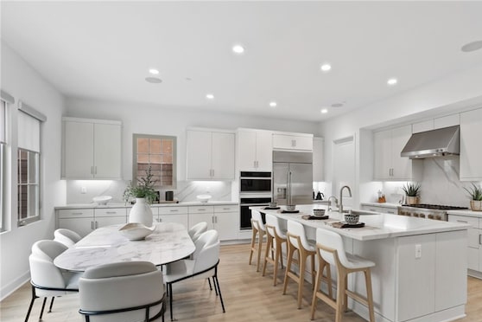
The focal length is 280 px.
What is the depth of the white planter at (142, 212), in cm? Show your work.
Edges: (143, 197), (143, 225)
Physical size ≈ 31.5 cm
Size in the image = 225 − 197 = 28 px
Depth = focal length × physical size ÷ size in the image = 280 × 31.5 ÷ 28 = 315.0 cm
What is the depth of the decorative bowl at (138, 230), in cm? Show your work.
Edges: (119, 231), (153, 231)
Physical size ≈ 34.1 cm
Size in the image = 153 − 119 = 34 px
Depth = focal length × physical size ÷ size in the image = 280 × 34.1 ÷ 34 = 280.8 cm
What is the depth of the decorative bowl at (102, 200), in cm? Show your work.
Edges: (92, 199), (112, 199)
Physical size ≈ 37.0 cm
Size in the image = 112 − 92 = 20 px
Depth = focal length × physical size ÷ size in the image = 280 × 37.0 ÷ 20 = 518.0 cm
